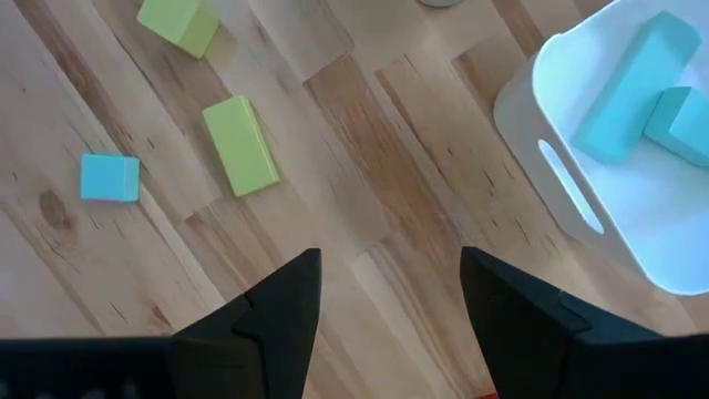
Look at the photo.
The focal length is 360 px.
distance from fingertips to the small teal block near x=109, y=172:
22.3 centimeters
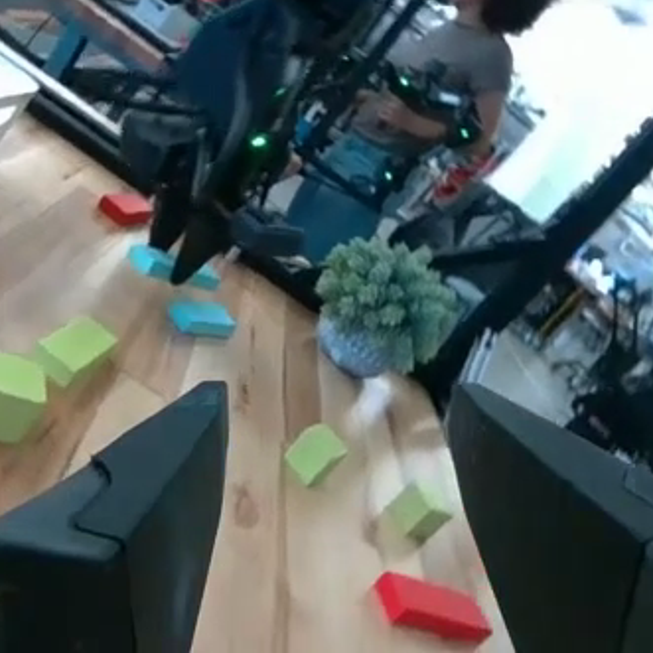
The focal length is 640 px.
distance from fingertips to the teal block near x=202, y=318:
44.3 centimeters
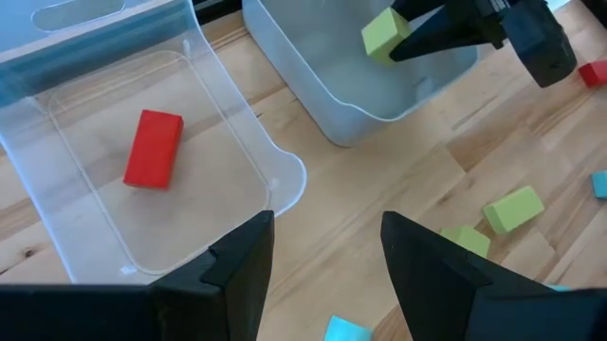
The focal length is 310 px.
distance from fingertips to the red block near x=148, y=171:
18.4 centimeters
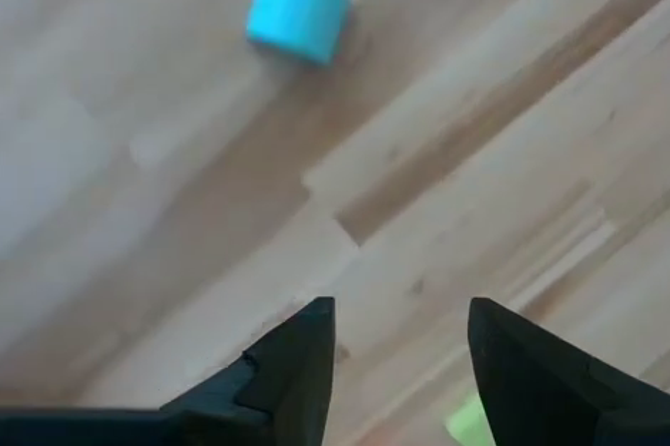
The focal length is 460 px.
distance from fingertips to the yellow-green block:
17.3 centimeters
